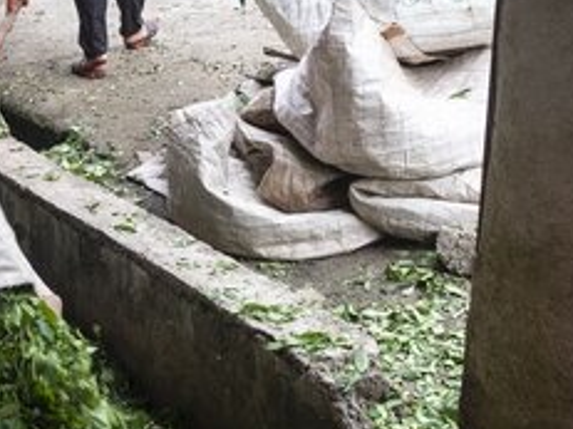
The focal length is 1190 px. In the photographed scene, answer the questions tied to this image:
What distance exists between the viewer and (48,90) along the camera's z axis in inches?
257

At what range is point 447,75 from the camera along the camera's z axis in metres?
4.99

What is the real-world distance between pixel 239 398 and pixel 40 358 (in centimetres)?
80

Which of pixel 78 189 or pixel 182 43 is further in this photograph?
pixel 182 43

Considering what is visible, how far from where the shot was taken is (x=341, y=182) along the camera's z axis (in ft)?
15.8

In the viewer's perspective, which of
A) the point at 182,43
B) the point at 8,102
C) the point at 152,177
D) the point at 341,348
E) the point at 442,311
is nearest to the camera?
the point at 341,348

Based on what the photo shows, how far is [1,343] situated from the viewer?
10.0ft

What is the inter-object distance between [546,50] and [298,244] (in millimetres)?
2229

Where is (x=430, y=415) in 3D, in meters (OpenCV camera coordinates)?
(0.40, 0.57, 3.50)

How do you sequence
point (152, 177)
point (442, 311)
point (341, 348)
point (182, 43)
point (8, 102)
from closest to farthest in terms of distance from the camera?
point (341, 348), point (442, 311), point (152, 177), point (8, 102), point (182, 43)

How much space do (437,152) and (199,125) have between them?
3.19 feet

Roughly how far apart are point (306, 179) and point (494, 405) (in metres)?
2.04

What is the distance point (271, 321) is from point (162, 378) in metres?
0.63

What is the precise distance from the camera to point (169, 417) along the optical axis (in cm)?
400

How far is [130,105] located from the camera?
20.8ft

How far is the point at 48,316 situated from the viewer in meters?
3.16

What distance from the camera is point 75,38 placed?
25.5 ft

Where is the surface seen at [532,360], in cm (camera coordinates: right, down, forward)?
(52, 31, 265)

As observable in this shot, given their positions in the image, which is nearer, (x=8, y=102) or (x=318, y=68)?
(x=318, y=68)

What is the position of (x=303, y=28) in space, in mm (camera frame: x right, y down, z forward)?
(68, -803, 5229)

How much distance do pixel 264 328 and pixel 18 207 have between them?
5.14ft

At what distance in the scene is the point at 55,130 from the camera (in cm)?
599

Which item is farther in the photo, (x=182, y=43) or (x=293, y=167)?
(x=182, y=43)
